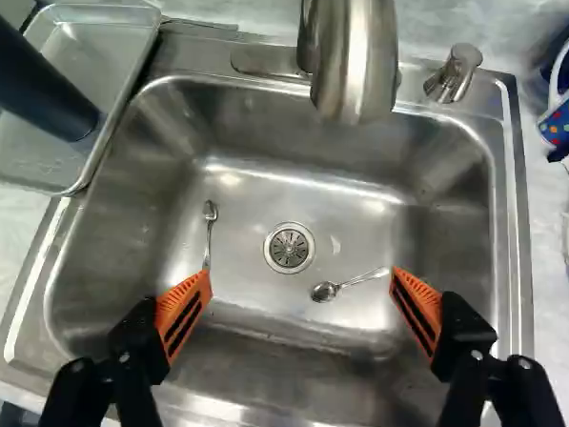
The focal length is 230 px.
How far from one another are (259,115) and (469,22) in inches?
13.27

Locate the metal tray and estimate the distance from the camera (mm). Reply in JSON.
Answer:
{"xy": [42, 160], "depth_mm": 339}

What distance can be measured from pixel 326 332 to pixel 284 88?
0.441m

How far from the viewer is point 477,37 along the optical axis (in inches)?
12.75

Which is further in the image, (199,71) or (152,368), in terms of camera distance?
(199,71)

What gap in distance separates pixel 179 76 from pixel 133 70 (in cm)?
6.0

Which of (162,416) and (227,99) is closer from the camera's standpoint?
(162,416)

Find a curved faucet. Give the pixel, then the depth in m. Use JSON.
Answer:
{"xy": [356, 60], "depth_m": 0.122}

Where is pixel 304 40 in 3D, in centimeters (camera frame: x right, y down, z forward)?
(2.6, -22.3, 30.1)

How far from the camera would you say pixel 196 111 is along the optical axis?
1.387 ft

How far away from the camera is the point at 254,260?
49.5 centimetres

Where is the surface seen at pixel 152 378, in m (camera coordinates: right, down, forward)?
(-0.067, 0.085, 0.117)

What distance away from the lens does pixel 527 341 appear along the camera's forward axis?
23.7 centimetres

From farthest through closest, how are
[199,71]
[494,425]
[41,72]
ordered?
[199,71] > [41,72] > [494,425]

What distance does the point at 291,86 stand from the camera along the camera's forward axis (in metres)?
0.350

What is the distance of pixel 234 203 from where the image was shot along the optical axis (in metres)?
0.523

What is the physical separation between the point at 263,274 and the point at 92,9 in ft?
1.827

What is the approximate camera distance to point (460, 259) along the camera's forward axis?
312 millimetres

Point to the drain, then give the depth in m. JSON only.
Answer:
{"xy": [289, 248], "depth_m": 0.501}

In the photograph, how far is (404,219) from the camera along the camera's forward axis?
0.467 metres
